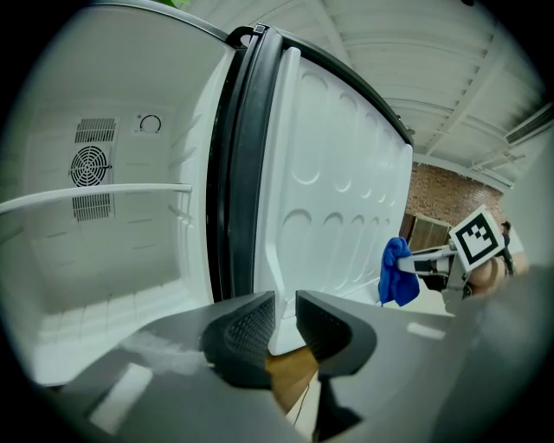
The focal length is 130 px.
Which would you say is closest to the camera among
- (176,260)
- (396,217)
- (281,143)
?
(281,143)

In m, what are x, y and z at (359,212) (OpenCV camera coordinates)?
(0.132, -0.022, 0.204)

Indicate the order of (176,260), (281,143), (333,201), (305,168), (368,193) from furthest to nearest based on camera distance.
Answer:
(176,260)
(368,193)
(333,201)
(305,168)
(281,143)

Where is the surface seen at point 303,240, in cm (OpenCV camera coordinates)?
(2.7, 1.9, 16.6)

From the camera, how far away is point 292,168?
13.2cm

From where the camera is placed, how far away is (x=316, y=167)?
5.68 inches

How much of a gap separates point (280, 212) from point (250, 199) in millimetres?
36

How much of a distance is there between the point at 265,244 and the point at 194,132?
0.507ft

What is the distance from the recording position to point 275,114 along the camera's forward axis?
99 millimetres

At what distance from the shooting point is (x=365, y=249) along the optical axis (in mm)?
248

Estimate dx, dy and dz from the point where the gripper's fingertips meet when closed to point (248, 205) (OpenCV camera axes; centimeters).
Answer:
(-4.0, -7.2, 0.9)

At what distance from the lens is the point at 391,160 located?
221mm

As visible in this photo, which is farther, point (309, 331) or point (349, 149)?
point (349, 149)

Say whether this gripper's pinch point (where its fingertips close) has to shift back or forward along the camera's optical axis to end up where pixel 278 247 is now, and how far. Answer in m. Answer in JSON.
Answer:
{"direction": "forward", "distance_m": 0.043}

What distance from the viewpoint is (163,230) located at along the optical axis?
0.792 ft

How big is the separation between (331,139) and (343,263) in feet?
0.669

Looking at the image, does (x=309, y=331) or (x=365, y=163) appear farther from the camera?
(x=365, y=163)

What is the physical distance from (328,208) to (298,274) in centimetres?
10.2

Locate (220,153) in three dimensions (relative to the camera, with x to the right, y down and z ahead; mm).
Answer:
(-57, -66, 104)

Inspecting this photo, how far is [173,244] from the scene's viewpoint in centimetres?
24.4

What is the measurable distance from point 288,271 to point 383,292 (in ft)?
0.733

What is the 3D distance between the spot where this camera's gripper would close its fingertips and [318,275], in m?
0.110

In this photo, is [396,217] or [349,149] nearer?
[349,149]

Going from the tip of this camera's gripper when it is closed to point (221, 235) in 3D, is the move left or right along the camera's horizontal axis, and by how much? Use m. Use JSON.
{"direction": "left", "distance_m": 0.069}

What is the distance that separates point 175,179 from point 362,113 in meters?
0.320

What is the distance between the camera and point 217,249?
0.412 ft

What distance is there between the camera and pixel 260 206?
0.415 ft
